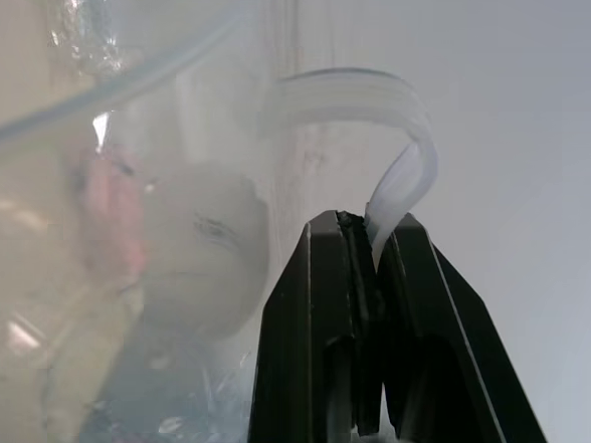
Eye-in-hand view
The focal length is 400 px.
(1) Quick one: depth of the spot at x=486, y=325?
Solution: 6.0 centimetres
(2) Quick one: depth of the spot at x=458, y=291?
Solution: 6.3 centimetres
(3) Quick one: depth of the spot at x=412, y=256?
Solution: 6.6 centimetres
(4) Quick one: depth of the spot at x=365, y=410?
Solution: 6.6 centimetres
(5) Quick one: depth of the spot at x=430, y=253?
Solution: 6.7 centimetres
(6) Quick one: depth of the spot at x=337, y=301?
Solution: 6.0 centimetres
